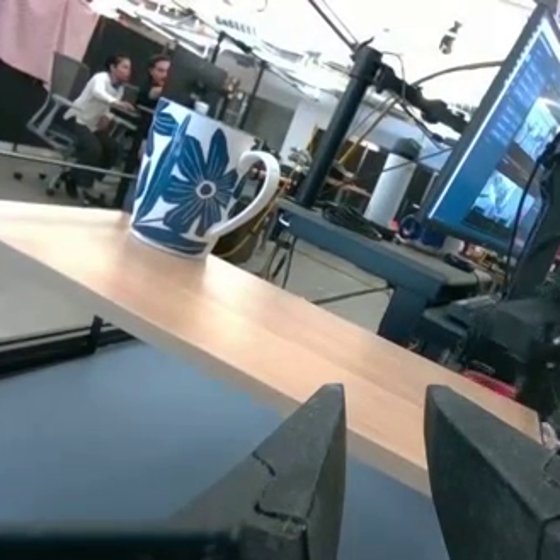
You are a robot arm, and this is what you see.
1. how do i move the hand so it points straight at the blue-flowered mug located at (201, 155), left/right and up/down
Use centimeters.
left 11, up 2
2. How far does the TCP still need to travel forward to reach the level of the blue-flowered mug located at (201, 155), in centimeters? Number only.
34
